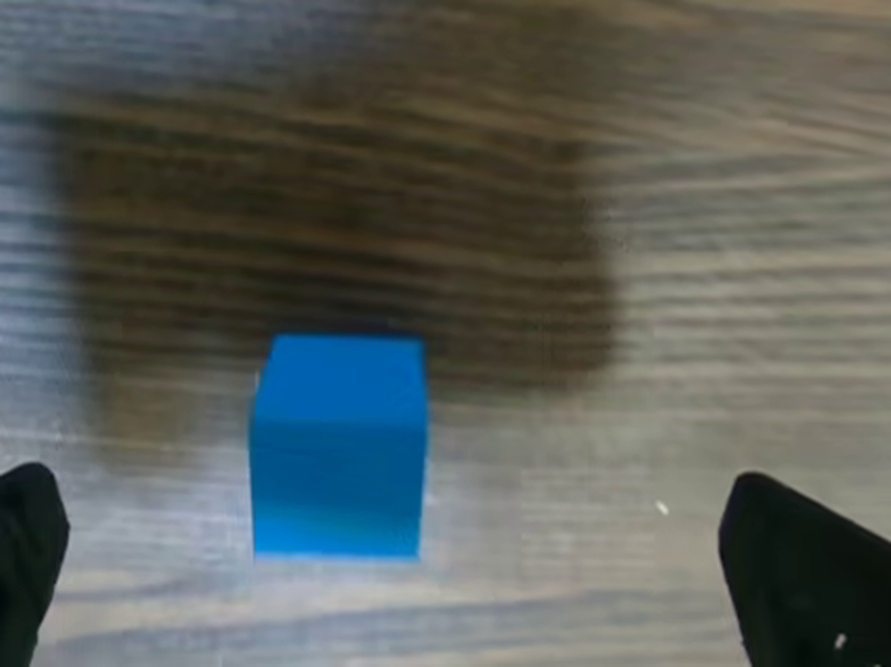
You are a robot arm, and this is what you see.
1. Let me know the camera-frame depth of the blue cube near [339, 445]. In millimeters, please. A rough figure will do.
97 mm.
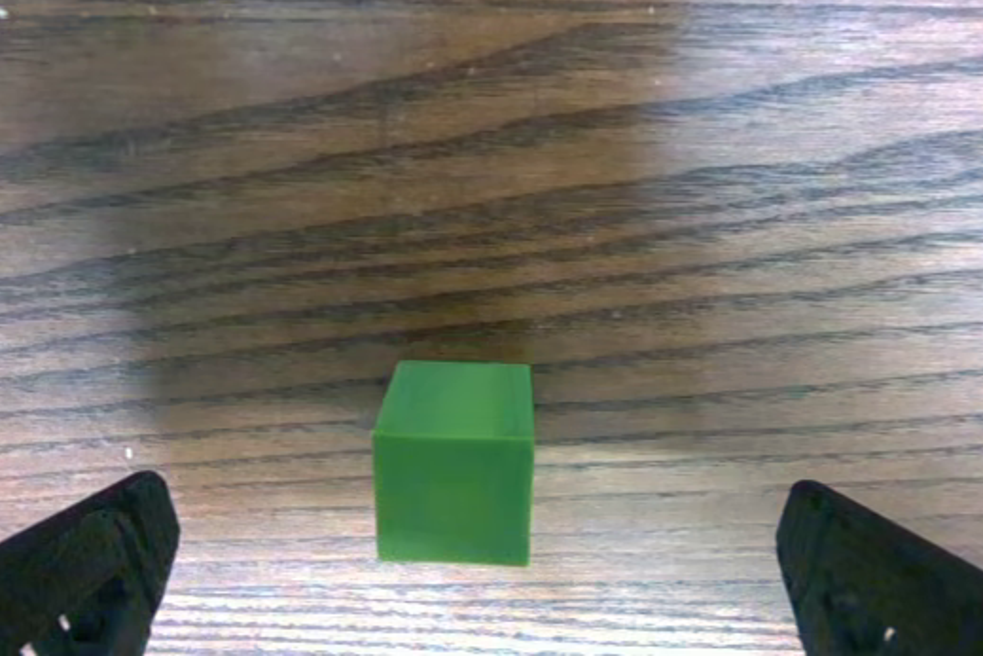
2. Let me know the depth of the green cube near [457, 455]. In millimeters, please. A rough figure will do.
96 mm.
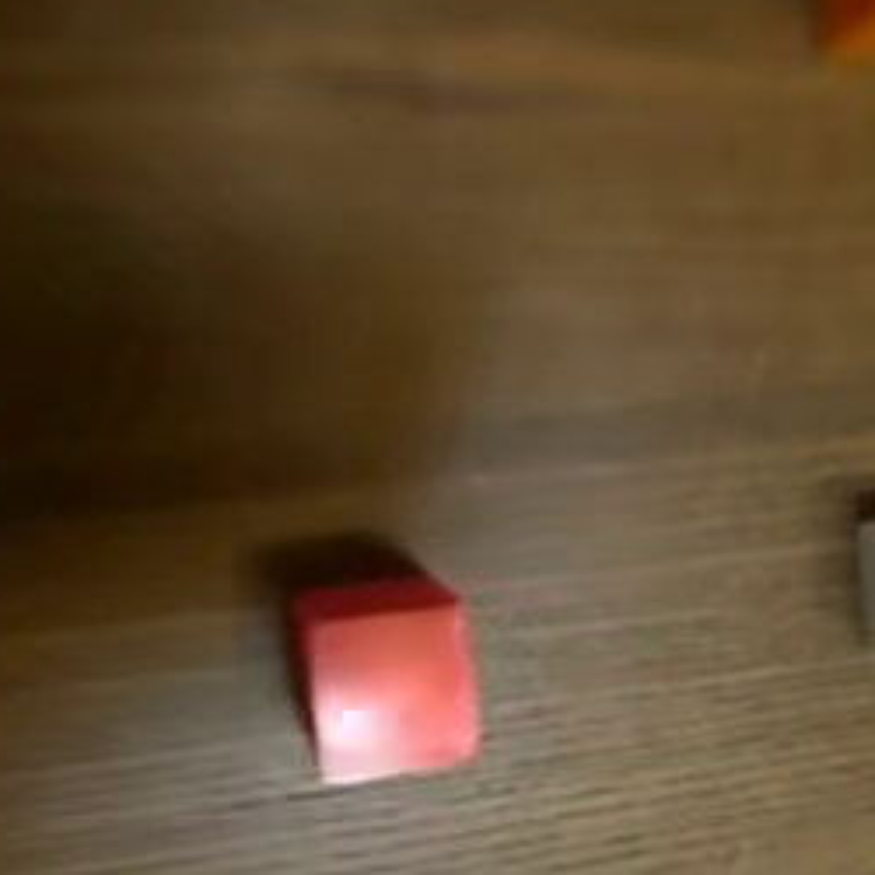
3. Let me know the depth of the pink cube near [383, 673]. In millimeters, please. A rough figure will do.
182 mm.
